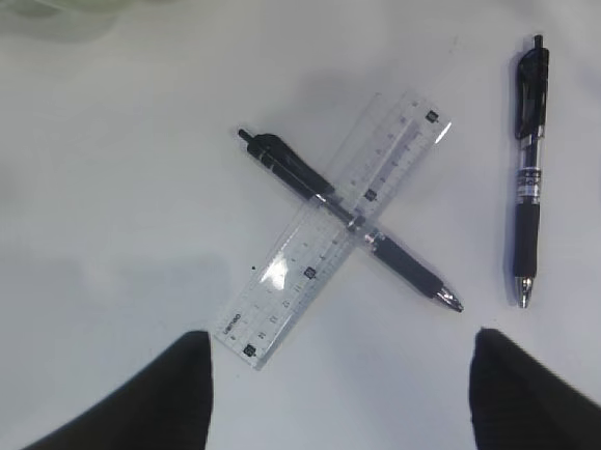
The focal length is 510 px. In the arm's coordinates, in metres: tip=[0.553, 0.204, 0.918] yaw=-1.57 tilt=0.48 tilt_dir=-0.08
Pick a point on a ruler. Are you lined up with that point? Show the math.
Ruler: at (392, 135)
Going straight down, the gripper lands at: (325, 324)
Gap right in the picture ≈ 0.033 m
Gap up in the picture ≈ 0.097 m
Picture right, in the arm's axes = (cos(yaw), sin(yaw)) = (cos(-1.57), sin(-1.57)) = (0.001, -1.000)
Picture up, in the arm's axes = (-sin(yaw), cos(yaw)) = (1.000, 0.001)
Move = gap right × picture right + gap up × picture up = 0.033 × (0.001, -1.000) + 0.097 × (1.000, 0.001) = (0.097, -0.033) m
Goal = tip + move = (0.553, 0.204) + (0.097, -0.033) = (0.650, 0.171) m
Length of the move = √(0.097² + (-0.033)²) = 0.102 m
Lined up (within 0.02 m)? 0.102 ≥ 0.02, so no
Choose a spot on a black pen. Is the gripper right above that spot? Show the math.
Black pen: at (534, 64)
Going straight down, the gripper lands at: (325, 324)
Gap right in the picture ≈ 0.109 m
Gap up in the picture ≈ 0.139 m
Picture right, in the arm's axes = (cos(yaw), sin(yaw)) = (cos(-1.57), sin(-1.57)) = (0.001, -1.000)
Picture up, in the arm's axes = (-sin(yaw), cos(yaw)) = (1.000, 0.001)
Move = gap right × picture right + gap up × picture up = 0.109 × (0.001, -1.000) + 0.139 × (1.000, 0.001) = (0.139, -0.109) m
Goal = tip + move = (0.553, 0.204) + (0.139, -0.109) = (0.692, 0.095) m
Length of the move = √(0.139² + (-0.109)²) = 0.177 m
Lined up (within 0.02 m)? 0.177 ≥ 0.02, so no
